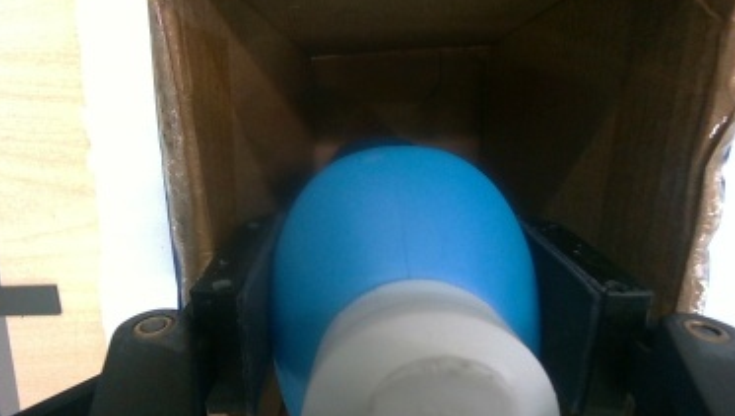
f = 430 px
What distance is the spot at pixel x=77, y=83 from the camera at? I need it in cm. 25.3 centimeters
Assess if the spot at pixel x=276, y=123 is at a larger distance from the camera than the spot at pixel x=633, y=44. (Y/N) Y
Point to a blue bulb, then give the depth in cm. x=400, y=245, 7.6 centimeters
